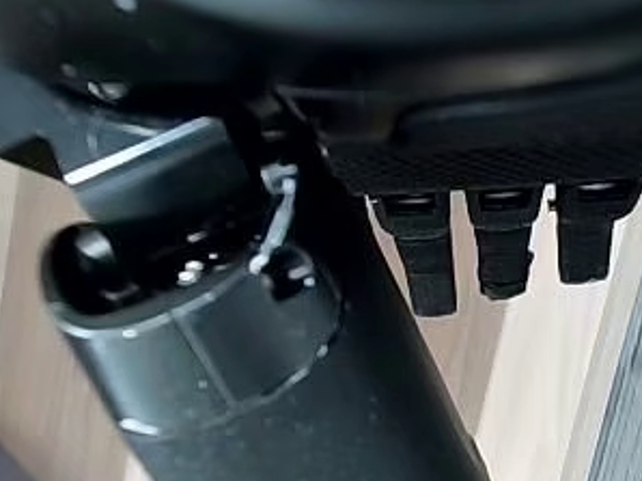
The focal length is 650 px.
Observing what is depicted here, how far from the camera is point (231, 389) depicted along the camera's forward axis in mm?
62

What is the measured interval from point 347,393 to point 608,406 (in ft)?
2.162

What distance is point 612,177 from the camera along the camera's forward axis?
2.80 inches

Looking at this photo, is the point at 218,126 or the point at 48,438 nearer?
the point at 218,126

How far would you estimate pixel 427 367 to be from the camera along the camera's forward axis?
0.242ft

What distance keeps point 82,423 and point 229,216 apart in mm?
425

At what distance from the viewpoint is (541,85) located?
5.5 cm

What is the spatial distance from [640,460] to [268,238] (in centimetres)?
66.3

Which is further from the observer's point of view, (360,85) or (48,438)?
(48,438)

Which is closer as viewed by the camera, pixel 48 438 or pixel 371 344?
pixel 371 344

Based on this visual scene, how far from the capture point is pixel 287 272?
0.204 ft

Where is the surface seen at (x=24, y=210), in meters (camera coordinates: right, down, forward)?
(-0.222, -0.018, 0.557)

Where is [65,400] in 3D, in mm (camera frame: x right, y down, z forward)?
(-171, 110, 467)

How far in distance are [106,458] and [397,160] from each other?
1.318 feet

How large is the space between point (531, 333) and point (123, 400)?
63.0cm

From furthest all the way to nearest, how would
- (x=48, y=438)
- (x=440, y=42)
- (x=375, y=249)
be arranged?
1. (x=48, y=438)
2. (x=375, y=249)
3. (x=440, y=42)

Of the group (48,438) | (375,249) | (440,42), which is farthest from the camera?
(48,438)

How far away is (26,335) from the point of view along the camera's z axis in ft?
1.733

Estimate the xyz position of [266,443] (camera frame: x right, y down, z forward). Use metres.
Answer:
(-0.005, 0.020, 0.063)

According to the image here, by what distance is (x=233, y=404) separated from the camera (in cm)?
6.2

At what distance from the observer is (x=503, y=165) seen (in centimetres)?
6.9

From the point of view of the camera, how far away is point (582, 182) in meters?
0.073
